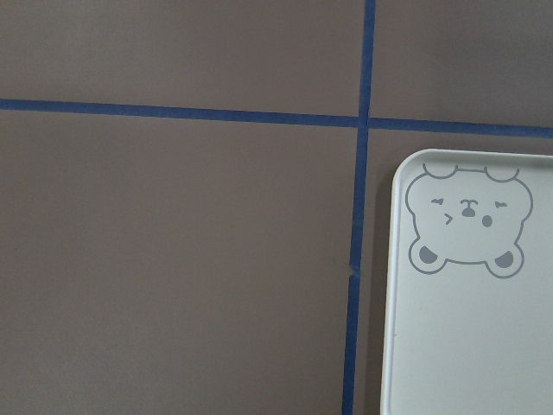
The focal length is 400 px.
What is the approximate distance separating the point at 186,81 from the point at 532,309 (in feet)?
1.233

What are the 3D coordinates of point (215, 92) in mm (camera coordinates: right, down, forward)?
(-57, -109, 372)

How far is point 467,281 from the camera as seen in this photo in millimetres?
359

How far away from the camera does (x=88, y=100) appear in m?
0.376

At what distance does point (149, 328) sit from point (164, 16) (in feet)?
0.950

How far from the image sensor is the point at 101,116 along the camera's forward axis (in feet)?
1.231

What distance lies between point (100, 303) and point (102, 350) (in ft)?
0.144

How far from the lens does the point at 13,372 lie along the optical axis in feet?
1.227

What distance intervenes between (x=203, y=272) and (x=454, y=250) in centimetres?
22.8

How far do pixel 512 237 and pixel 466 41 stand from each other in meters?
0.182

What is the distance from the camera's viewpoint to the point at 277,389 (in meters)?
0.366

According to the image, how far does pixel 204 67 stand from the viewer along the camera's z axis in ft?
1.223

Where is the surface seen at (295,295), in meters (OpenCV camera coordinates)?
(0.017, 0.078, 0.367)

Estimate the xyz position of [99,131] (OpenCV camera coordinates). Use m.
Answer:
(-0.165, -0.073, 0.375)

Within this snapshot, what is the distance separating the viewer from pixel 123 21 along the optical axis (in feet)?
1.234

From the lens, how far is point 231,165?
371mm

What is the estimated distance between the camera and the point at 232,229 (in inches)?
14.55
